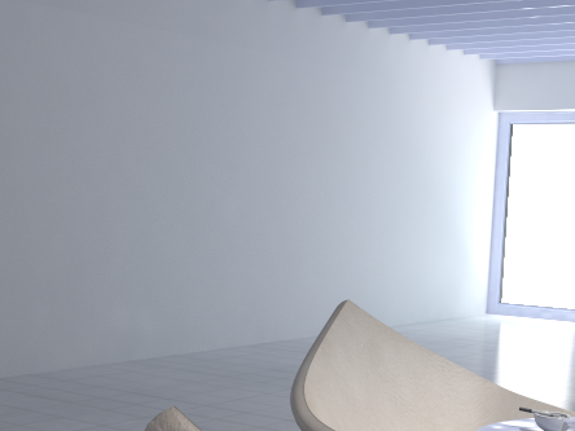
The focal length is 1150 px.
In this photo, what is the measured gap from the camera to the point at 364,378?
3.32 metres

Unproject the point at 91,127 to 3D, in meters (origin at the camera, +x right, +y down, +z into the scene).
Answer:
(-1.17, -0.52, 6.85)

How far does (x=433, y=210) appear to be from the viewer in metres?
10.6

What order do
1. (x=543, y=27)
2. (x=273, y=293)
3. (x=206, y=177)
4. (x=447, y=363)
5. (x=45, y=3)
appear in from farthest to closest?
(x=543, y=27) → (x=273, y=293) → (x=206, y=177) → (x=45, y=3) → (x=447, y=363)

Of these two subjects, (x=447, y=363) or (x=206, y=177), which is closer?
(x=447, y=363)

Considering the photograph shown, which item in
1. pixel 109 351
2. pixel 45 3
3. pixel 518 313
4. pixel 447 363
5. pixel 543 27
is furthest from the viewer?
pixel 518 313

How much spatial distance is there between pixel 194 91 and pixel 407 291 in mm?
3429

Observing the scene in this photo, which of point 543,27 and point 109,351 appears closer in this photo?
point 109,351

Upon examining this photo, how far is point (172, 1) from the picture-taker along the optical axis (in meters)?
7.44

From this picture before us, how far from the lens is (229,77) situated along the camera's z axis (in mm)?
7973

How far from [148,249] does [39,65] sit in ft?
4.72

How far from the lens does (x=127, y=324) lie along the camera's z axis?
7182mm

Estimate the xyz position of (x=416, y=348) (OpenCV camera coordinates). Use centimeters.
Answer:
(39, 40, 347)

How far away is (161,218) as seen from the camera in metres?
7.42

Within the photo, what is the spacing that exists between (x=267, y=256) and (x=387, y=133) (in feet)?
6.46

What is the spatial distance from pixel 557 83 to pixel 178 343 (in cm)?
527

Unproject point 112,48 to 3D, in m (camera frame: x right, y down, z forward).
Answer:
(-1.06, -1.00, 6.98)

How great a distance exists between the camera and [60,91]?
261 inches

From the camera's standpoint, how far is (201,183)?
7.75 metres

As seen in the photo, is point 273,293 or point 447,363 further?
point 273,293

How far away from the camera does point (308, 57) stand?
345 inches

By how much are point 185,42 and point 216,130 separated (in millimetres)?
651

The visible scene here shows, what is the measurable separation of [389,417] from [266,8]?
5.41 metres
